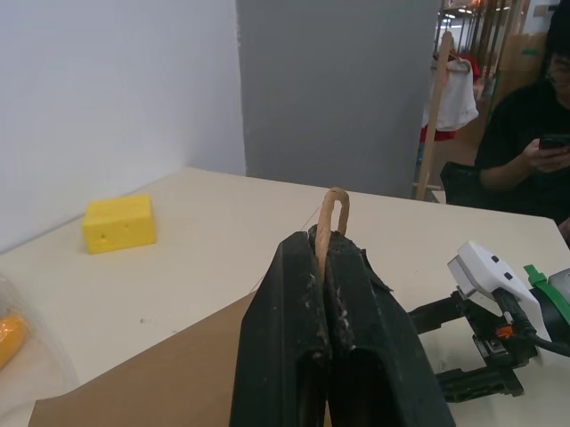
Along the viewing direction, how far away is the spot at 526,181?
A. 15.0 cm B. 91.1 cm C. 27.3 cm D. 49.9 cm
B
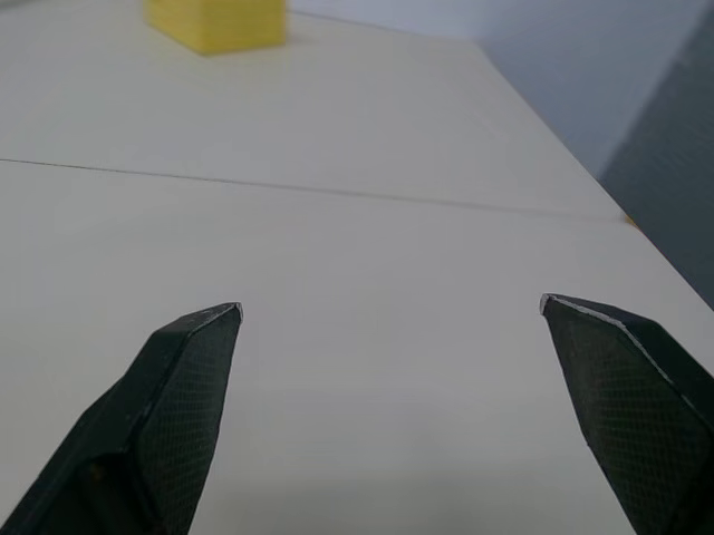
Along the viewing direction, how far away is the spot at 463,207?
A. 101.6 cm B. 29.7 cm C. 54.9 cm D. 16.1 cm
B
